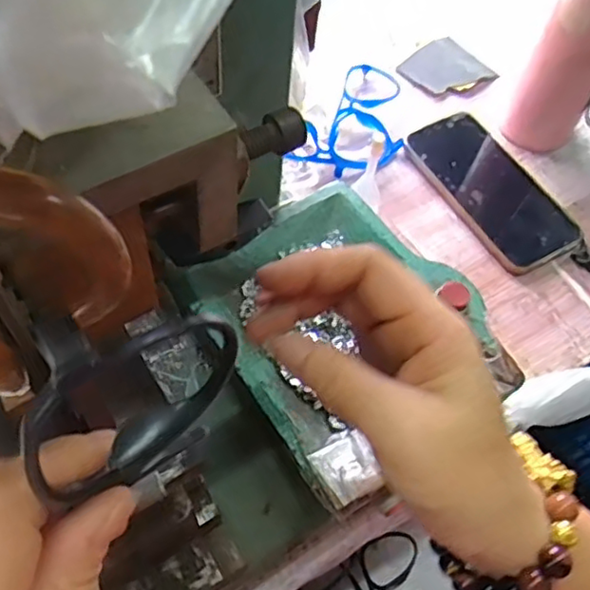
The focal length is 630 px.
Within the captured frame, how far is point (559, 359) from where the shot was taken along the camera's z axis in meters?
0.485

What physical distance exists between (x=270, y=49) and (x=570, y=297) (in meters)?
0.318

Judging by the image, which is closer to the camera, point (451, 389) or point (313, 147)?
point (451, 389)

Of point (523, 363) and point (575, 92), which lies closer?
point (523, 363)

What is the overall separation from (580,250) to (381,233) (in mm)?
195

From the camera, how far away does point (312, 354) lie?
244mm

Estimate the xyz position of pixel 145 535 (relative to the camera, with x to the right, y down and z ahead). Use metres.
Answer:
(-0.069, 0.110, 0.291)

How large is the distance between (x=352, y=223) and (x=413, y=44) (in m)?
0.292

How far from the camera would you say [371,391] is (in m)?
0.236

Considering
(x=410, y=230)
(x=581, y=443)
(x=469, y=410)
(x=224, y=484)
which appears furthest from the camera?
(x=581, y=443)

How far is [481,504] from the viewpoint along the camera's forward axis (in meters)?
0.235

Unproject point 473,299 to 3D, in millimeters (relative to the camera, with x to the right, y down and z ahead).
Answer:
(114, 3, 415)

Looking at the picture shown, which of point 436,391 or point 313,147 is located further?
point 313,147

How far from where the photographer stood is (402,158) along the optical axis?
0.572 metres

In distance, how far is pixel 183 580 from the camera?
32.5cm

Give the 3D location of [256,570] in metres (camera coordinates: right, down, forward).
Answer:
(-0.021, 0.150, 0.348)

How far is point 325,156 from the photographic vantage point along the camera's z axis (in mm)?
547

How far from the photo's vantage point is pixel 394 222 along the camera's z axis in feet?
1.768

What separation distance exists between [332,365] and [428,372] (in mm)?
36

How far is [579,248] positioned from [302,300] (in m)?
0.361

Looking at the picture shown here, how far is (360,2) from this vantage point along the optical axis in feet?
2.263

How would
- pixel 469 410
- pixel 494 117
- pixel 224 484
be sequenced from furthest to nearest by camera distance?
pixel 494 117
pixel 224 484
pixel 469 410

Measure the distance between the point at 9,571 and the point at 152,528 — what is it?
15.9cm
